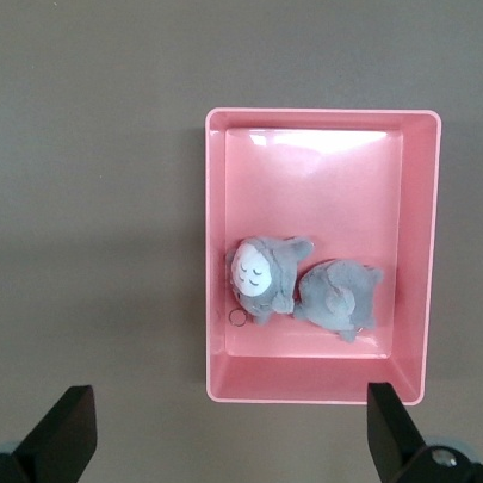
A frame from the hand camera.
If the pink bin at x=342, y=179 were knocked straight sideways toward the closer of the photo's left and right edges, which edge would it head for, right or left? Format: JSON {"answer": "right"}
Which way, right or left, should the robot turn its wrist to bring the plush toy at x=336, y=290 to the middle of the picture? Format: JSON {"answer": "right"}
